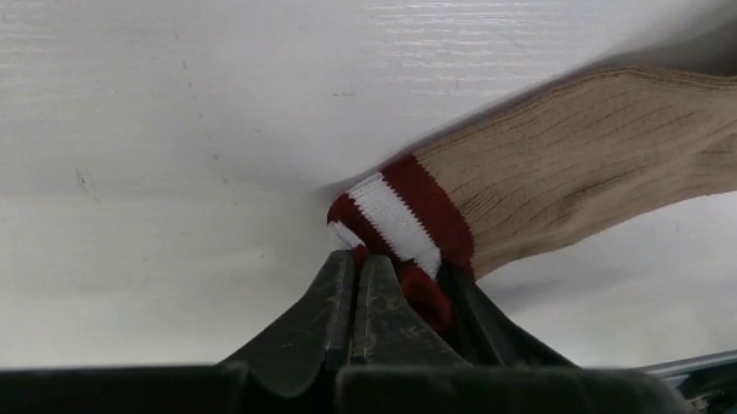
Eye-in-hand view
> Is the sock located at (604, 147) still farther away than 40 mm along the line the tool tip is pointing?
No.
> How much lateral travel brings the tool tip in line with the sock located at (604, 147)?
67 mm to the right or so.
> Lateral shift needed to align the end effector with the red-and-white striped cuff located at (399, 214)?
It's 10 mm to the right.
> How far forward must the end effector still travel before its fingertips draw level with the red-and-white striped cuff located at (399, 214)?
Around 12 mm forward.
